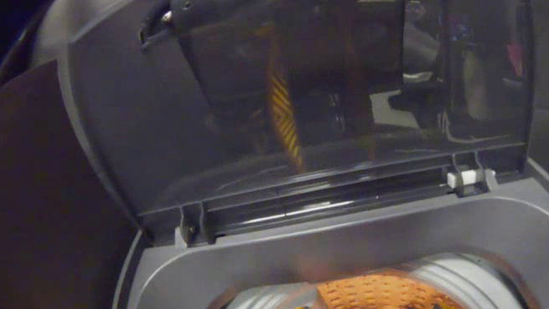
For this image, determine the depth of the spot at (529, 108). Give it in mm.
159
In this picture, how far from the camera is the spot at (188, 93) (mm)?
192
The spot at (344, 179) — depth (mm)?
214
